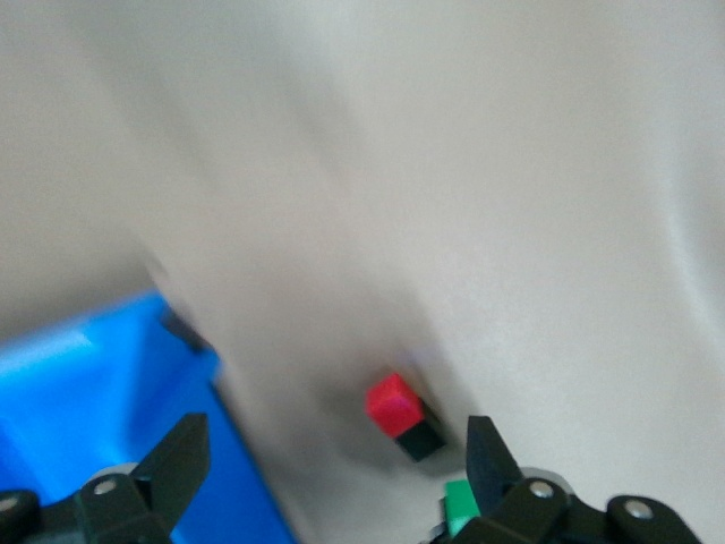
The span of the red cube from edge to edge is 43 mm.
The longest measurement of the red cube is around 77 mm.
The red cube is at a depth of 356 mm.
